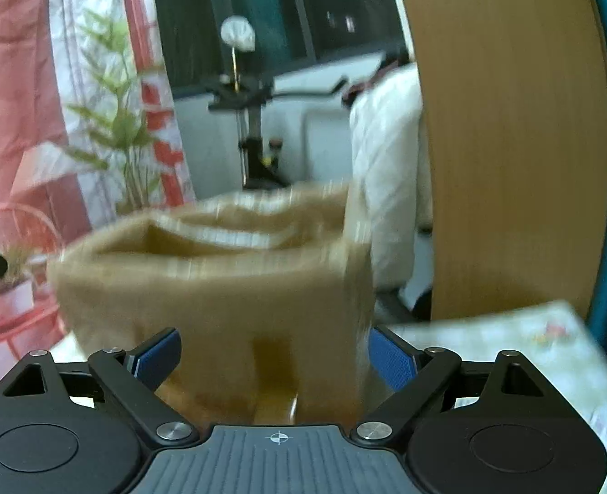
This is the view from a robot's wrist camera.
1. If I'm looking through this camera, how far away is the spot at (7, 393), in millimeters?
54
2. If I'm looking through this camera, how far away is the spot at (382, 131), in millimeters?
703
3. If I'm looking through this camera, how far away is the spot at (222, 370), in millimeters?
246
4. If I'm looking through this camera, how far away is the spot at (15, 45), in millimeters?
602
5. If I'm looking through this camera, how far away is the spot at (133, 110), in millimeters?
962
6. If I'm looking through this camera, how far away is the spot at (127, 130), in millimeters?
963
